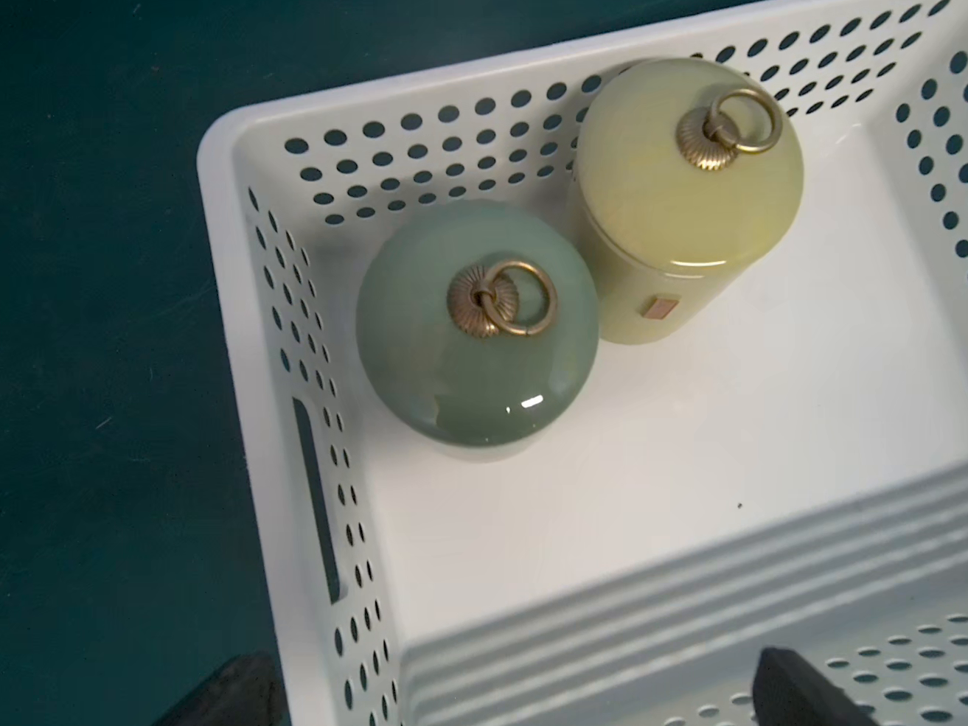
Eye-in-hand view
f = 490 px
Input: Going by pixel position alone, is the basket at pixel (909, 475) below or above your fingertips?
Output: Above
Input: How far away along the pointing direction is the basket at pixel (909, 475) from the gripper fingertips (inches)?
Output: Roughly 5.3 in
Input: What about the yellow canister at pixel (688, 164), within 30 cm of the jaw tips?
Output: Yes
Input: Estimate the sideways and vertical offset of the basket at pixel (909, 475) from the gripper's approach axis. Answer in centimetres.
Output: 19.0 cm right / 5.9 cm down
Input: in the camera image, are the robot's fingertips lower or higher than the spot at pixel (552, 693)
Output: Higher
